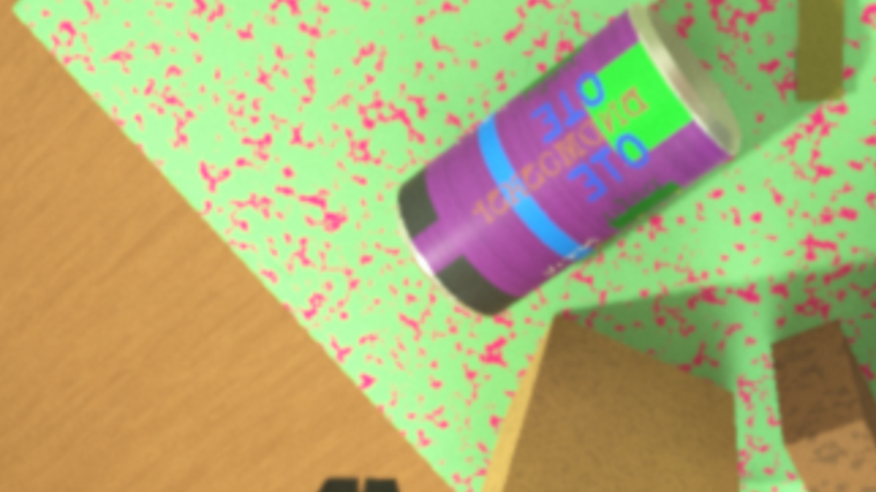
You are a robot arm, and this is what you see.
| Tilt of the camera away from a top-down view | 25 deg |
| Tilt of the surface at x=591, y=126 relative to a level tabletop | 20 deg |
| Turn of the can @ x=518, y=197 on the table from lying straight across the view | 41 deg |
